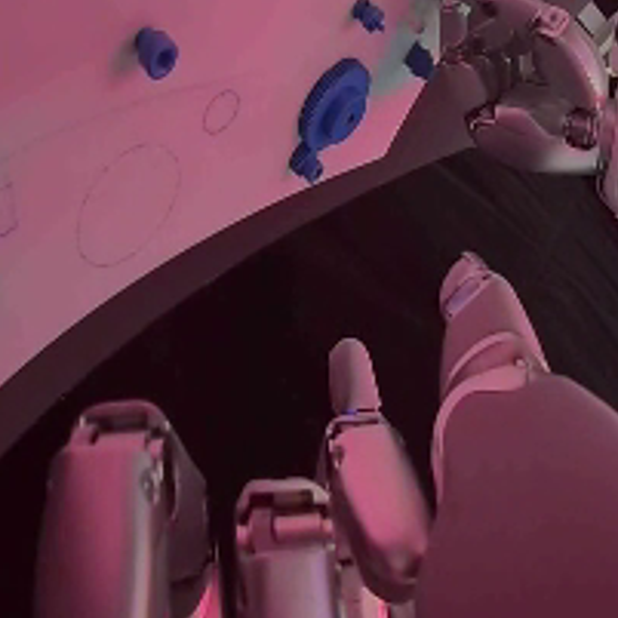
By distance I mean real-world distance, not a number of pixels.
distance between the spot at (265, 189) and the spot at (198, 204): 0.067 m
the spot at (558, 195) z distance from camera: 1.829 m
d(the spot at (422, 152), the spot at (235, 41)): 0.420 m
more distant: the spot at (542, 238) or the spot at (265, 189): the spot at (542, 238)
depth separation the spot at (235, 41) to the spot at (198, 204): 0.072 m
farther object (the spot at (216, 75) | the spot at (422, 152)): the spot at (422, 152)
